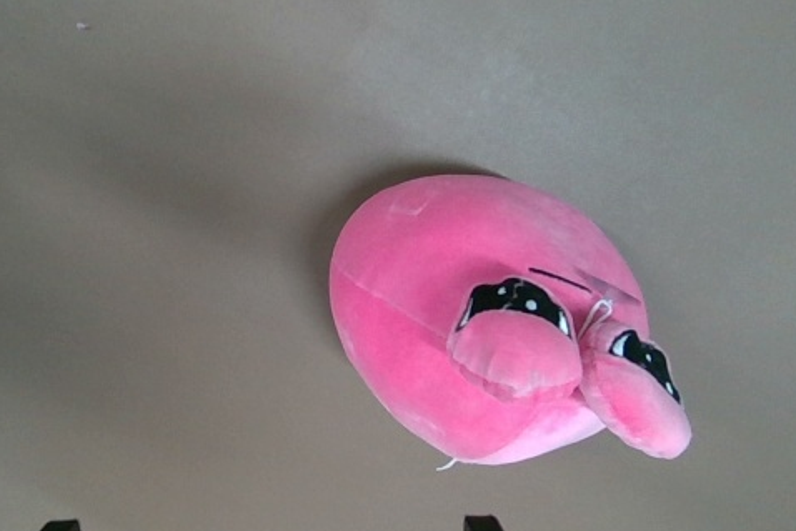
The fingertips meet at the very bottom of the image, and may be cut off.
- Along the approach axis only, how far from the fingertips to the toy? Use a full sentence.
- Projected onto the approach axis, the distance from the fingertips to the toy comes to 10.7 cm.
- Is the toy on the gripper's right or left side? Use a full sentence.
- In this image, the toy sits on the gripper's right.
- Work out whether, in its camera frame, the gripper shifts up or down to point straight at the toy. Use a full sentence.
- For the fingers to point right at the toy, the wrist-cam view says move up.
